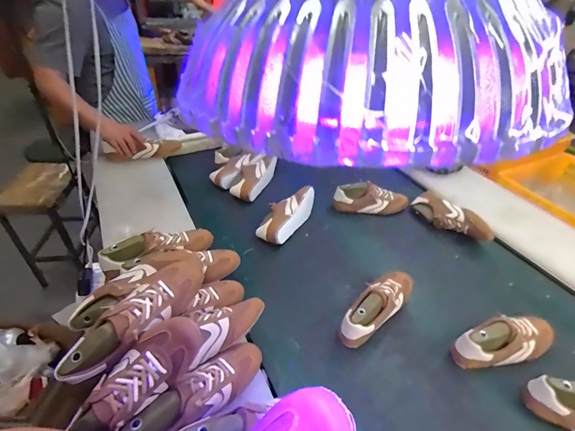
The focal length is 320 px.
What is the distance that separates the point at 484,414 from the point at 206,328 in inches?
23.09

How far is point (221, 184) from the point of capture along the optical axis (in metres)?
1.157

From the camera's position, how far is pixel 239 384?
57.8cm

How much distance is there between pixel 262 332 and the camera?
2.537ft

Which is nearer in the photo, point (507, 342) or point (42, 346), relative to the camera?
point (507, 342)

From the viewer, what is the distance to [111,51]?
51.53 inches

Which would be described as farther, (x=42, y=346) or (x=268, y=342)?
(x=42, y=346)

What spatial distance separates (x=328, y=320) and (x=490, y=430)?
0.376 meters

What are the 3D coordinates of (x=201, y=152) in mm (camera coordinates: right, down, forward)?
(-371, -272, 1390)

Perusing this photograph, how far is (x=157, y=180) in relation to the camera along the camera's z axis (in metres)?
1.264

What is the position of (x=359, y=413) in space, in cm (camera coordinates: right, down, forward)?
(14.3, 39.2, 63.8)

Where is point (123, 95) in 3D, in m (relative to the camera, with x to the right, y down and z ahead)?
(-0.731, -0.532, 1.433)

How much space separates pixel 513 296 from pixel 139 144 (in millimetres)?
1329

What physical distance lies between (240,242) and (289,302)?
0.251 meters

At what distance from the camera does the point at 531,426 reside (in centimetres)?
64.6

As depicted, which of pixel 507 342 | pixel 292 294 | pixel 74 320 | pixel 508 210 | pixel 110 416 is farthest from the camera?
pixel 508 210

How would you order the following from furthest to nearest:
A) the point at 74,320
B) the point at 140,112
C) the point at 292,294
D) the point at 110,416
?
the point at 140,112 → the point at 292,294 → the point at 74,320 → the point at 110,416

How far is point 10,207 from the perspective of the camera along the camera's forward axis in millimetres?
1463

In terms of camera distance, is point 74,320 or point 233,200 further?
point 233,200

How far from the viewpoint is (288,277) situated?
89.9 cm

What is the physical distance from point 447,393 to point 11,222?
1.860 metres

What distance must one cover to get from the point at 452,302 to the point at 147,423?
0.743 m

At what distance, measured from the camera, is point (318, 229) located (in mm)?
1049
